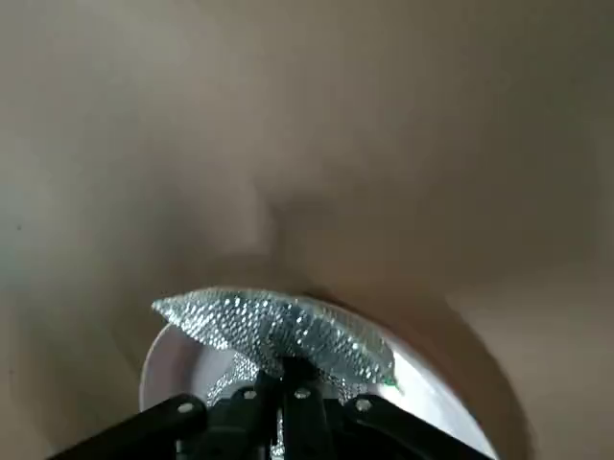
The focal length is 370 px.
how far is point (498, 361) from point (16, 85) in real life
~277 mm

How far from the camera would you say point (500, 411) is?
~140 mm

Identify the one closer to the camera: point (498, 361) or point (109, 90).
point (498, 361)

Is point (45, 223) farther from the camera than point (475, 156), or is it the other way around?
point (45, 223)

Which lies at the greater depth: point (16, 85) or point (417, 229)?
point (16, 85)

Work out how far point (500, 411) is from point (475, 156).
~97 mm

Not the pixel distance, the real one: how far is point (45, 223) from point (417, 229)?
~224 mm

